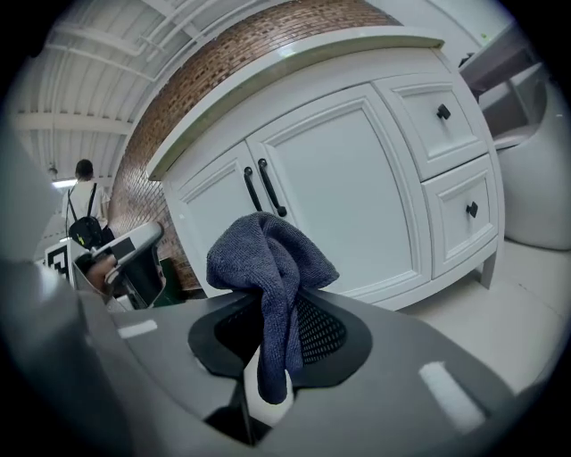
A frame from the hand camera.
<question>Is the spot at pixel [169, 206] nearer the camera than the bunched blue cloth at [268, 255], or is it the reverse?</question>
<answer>the bunched blue cloth at [268, 255]</answer>
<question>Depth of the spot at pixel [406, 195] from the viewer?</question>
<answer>7.8in</answer>
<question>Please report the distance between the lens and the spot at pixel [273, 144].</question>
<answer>9.6in</answer>
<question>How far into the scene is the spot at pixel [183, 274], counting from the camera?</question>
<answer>44.6in</answer>
